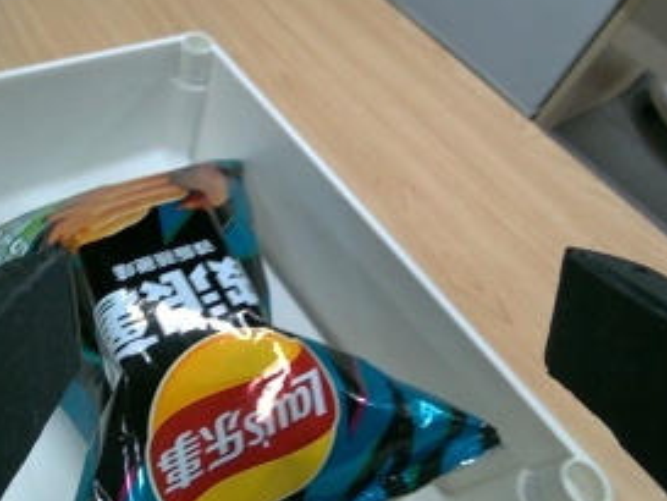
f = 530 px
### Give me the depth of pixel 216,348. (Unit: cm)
The camera is 15.8 cm from pixel 216,348.

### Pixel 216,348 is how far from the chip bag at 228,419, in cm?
Estimated: 2.1 cm.

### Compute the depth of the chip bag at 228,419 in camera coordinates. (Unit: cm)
Close to 15.3 cm.

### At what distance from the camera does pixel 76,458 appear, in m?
About 0.223 m.

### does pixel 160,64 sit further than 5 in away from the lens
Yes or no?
Yes.

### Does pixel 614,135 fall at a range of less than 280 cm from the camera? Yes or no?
Yes.

